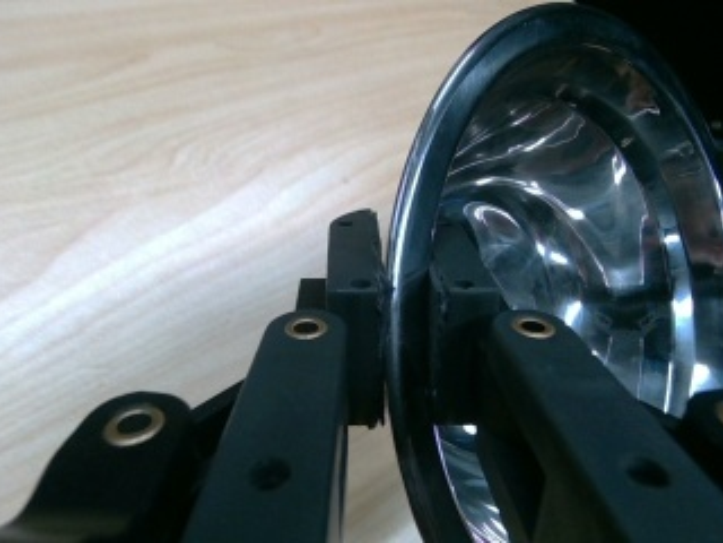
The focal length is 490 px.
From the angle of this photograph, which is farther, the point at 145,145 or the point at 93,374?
the point at 145,145

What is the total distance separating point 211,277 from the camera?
23.3 cm

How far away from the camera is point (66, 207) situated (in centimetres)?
22.7

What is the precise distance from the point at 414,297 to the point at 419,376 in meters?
0.015

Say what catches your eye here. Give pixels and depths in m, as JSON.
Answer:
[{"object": "bowl", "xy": [581, 227], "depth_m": 0.173}]

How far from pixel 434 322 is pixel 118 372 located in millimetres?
164

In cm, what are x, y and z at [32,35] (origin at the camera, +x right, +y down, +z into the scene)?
(-17.9, -12.9, 26.5)

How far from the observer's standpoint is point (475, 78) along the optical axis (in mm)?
102

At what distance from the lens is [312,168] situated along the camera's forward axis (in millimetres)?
282

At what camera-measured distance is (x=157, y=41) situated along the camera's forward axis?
290 millimetres

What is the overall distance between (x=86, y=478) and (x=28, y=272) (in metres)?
0.193

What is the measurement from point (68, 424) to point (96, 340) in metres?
0.034

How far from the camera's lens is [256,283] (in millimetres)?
238

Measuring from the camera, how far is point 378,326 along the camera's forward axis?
8.5cm

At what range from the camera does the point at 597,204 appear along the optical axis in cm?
17.2

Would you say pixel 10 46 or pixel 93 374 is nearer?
pixel 93 374

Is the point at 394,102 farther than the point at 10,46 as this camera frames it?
Yes

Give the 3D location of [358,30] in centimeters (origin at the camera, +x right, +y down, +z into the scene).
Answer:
(-0.2, -17.2, 35.0)
